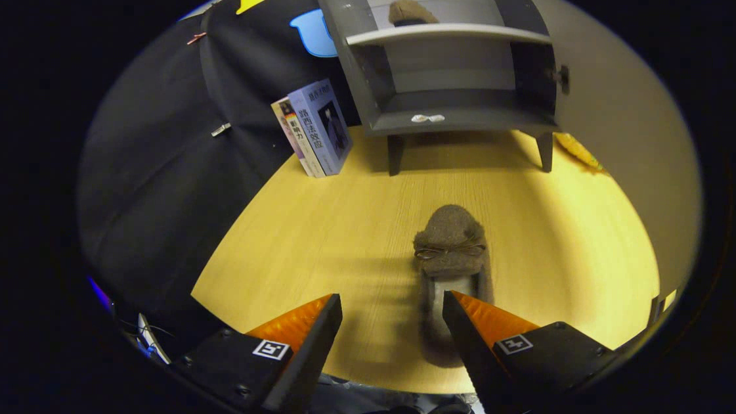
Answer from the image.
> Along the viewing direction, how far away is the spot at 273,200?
51.2 cm.
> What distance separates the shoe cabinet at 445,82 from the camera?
46.6 cm.
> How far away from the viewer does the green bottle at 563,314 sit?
I don't see a green bottle.
